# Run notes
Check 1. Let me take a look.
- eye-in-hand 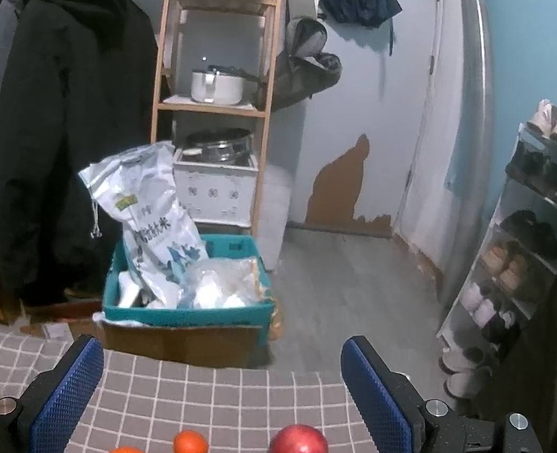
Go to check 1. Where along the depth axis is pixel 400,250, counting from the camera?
~1.83 m

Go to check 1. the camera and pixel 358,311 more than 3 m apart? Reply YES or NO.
NO

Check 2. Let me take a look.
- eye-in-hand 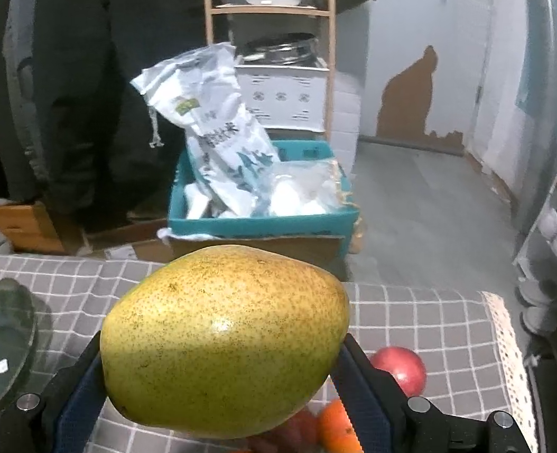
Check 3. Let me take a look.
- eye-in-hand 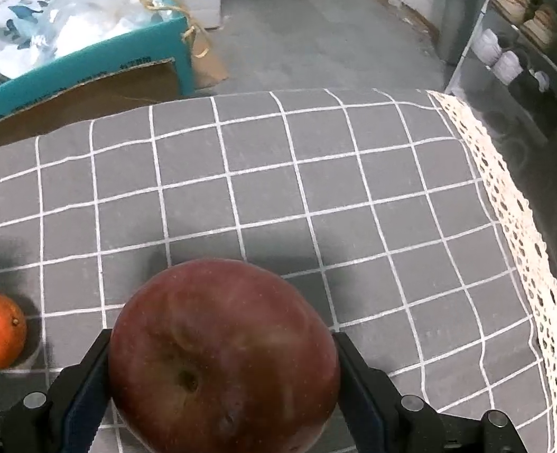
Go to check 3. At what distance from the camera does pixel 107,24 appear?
~0.31 m

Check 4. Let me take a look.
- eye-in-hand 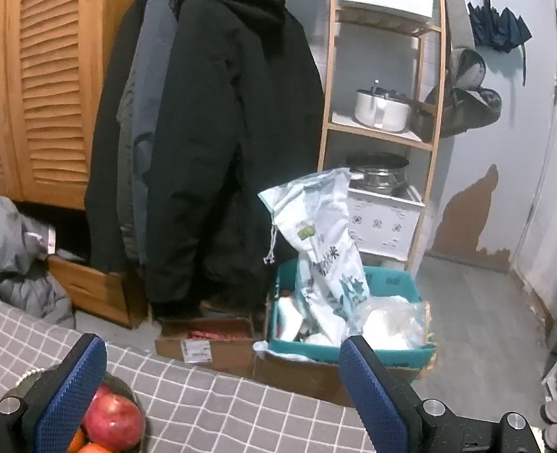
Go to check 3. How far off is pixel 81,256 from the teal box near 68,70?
~0.26 m

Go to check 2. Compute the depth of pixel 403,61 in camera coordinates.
~1.38 m

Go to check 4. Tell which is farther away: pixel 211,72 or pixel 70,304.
pixel 70,304

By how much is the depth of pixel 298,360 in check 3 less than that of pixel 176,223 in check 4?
0.54 m

